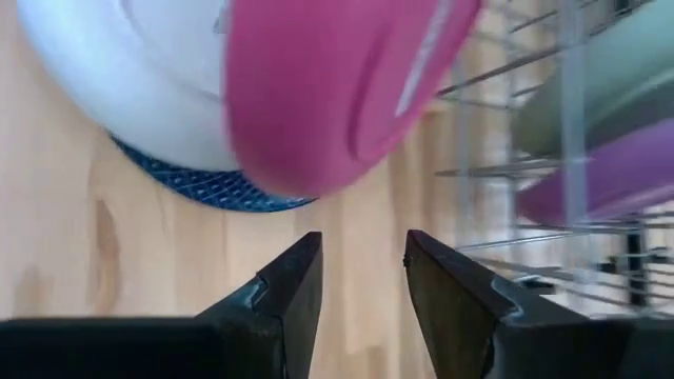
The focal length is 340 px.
**How far off is the blue-patterned plate at (216, 188) from whoever took this picture?**
Approximately 23.2cm

**Estimate depth: the spot at (117, 266).**
Approximately 21.0cm

**From the camera, how far is the spot at (352, 253)?**
Approximately 28.6cm

**From where this photo was taken, how far away is the spot at (477, 48)?**
Approximately 36.5cm

**Tell me the distance from the camera to the spot at (576, 345).**
Approximately 4.2cm

